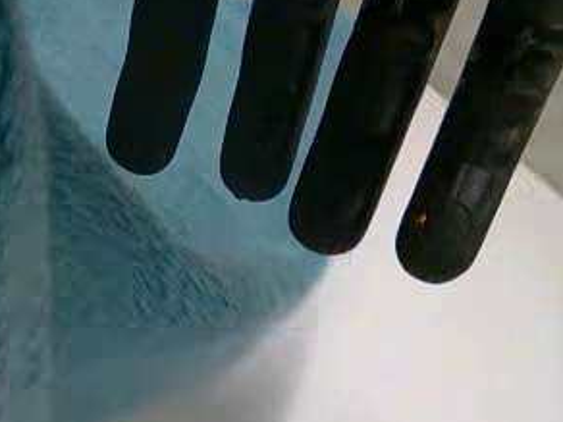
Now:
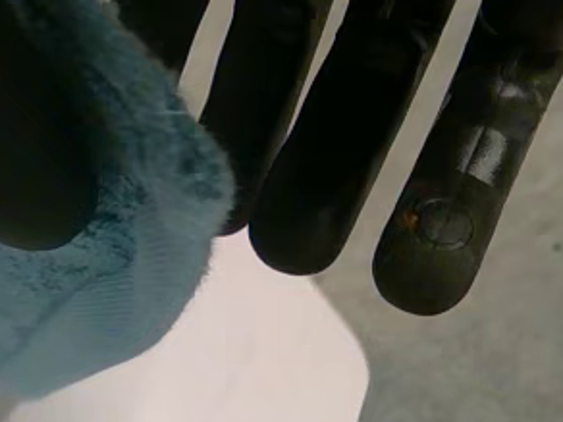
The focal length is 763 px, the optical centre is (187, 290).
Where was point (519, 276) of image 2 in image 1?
out of view
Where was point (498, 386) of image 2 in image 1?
out of view
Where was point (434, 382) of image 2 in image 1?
out of view
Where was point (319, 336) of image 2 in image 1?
out of view
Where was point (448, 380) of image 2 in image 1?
out of view
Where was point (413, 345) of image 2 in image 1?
out of view
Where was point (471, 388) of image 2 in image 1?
out of view
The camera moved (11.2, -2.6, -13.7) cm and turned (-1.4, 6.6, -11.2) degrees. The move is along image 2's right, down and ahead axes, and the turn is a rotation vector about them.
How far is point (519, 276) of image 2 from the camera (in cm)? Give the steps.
Same point in image 1: out of view, so can't triangulate
Depth ≈ 70.2 cm
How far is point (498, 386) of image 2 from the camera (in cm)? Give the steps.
Same point in image 1: out of view, so can't triangulate
Depth ≈ 75.1 cm
